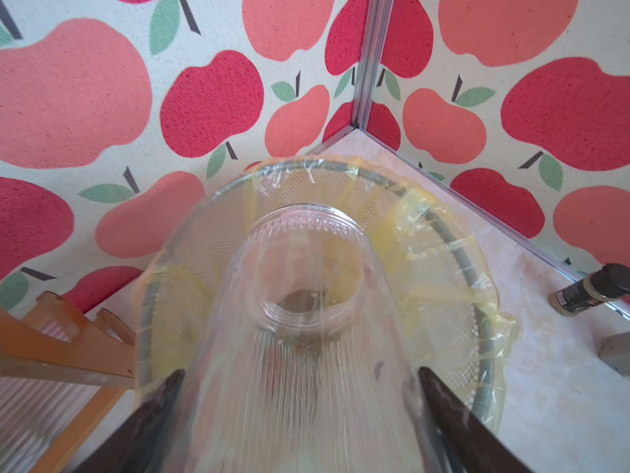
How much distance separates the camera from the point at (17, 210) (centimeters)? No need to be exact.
~30 cm
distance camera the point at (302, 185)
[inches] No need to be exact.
~10 in
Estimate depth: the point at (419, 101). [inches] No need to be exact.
~23 in
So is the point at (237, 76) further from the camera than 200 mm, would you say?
yes
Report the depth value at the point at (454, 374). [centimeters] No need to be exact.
~17 cm
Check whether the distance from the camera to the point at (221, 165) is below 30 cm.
no
